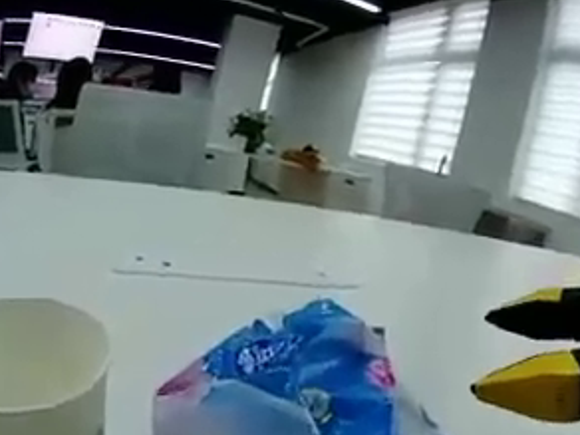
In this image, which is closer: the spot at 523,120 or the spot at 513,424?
the spot at 513,424

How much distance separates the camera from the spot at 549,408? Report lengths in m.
0.13 m

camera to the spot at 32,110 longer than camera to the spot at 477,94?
no

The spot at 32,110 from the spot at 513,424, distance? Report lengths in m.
2.48 m

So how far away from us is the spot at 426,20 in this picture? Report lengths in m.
3.91 m

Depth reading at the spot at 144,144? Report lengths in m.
1.29 m

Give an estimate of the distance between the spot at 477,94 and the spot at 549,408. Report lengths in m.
3.45 m

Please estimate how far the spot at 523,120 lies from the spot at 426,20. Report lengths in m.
1.89 m

